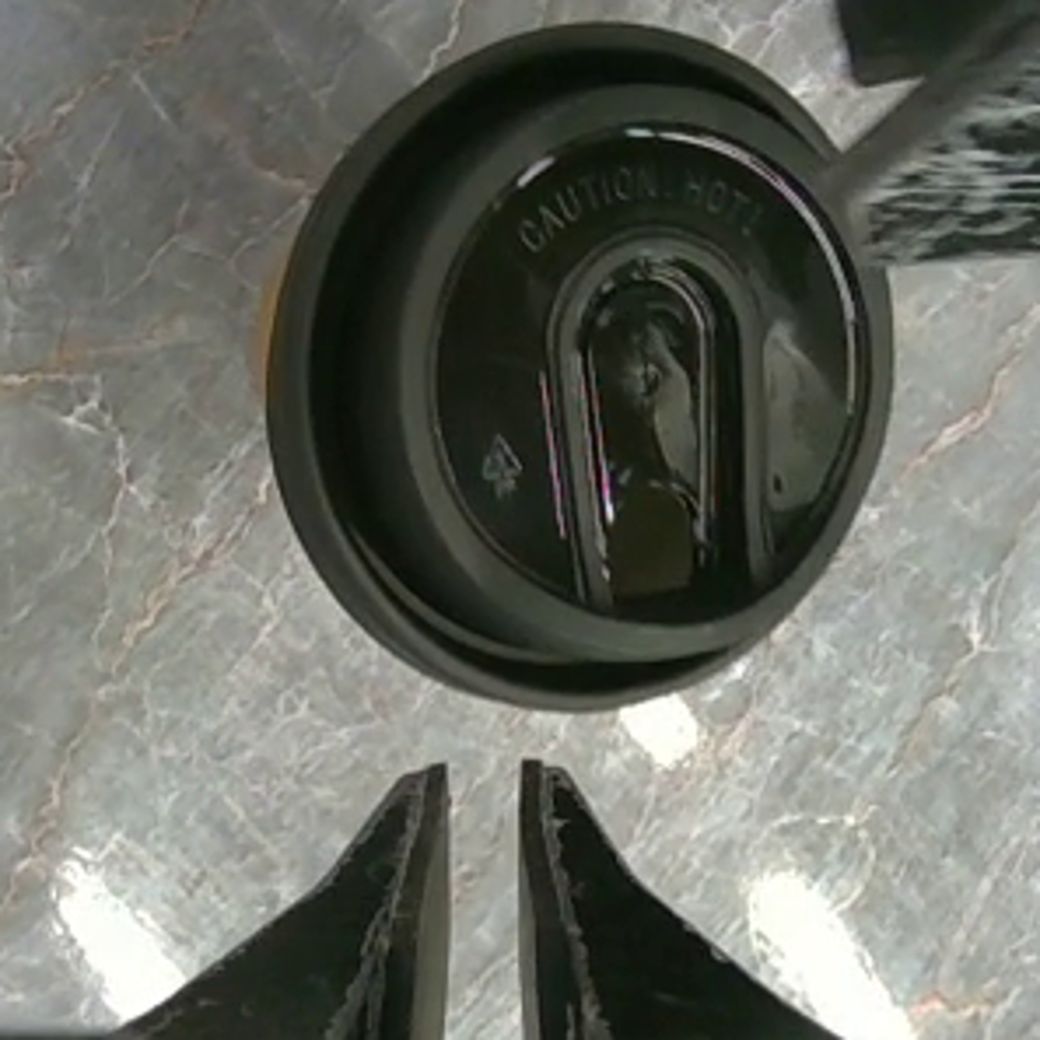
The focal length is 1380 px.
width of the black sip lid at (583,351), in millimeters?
Approx. 80mm

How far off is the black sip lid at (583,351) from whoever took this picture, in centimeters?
Approx. 16.5cm

